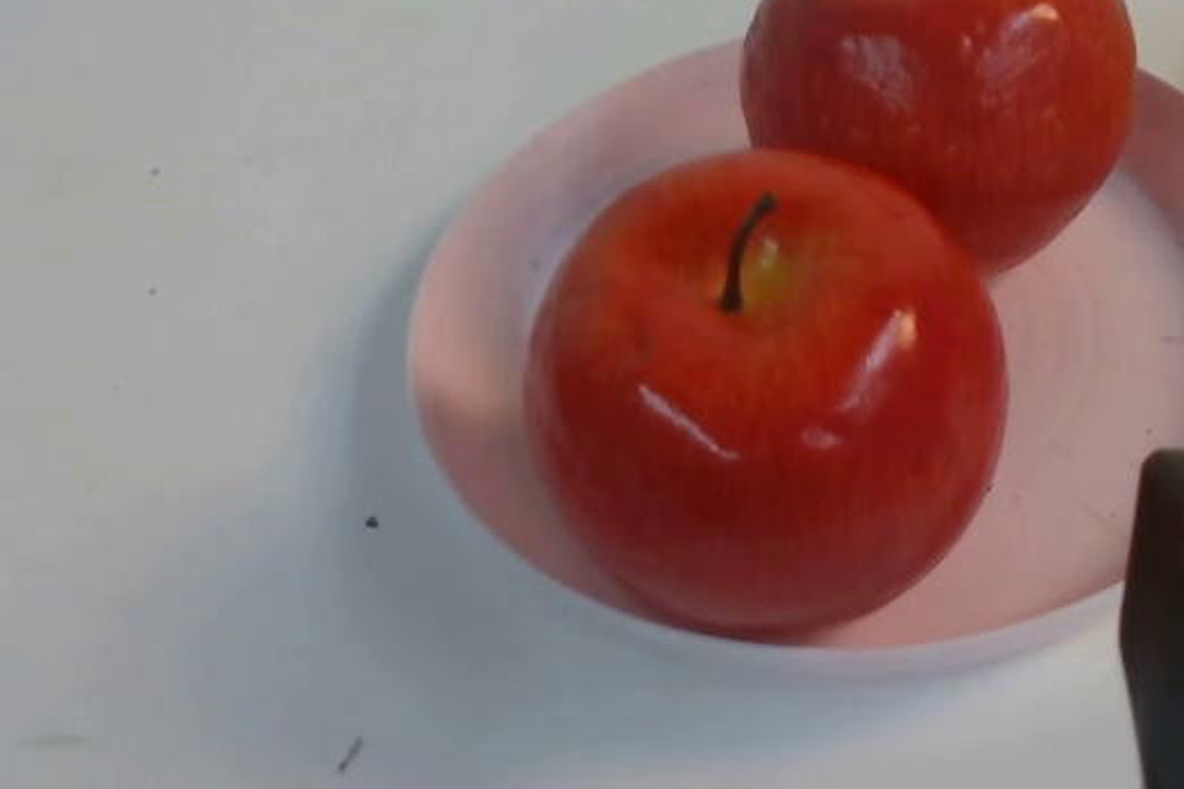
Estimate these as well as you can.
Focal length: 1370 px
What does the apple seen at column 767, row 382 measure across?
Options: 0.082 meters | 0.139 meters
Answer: 0.082 meters
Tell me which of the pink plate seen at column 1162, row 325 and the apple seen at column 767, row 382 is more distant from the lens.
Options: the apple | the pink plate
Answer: the pink plate
